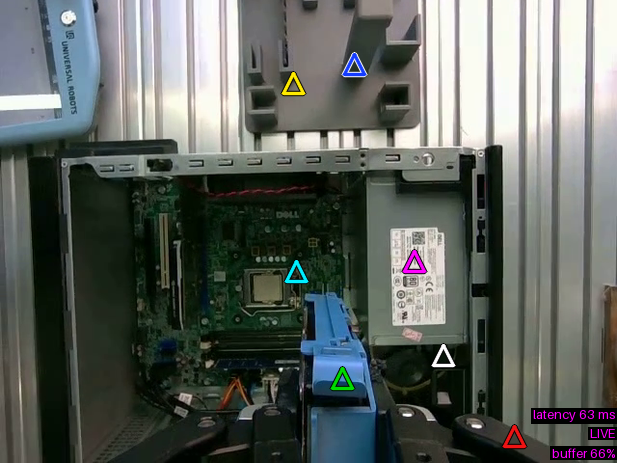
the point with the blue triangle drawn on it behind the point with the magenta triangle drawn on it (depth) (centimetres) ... 11.3
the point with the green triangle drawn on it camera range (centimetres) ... 12.2
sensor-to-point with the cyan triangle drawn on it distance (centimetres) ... 44.0
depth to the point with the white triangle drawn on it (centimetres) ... 40.4
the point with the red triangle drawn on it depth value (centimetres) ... 9.9
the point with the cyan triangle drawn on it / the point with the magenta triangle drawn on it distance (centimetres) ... 17.0
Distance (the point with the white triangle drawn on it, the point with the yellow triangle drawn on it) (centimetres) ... 34.9
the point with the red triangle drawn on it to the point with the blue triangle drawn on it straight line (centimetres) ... 39.7
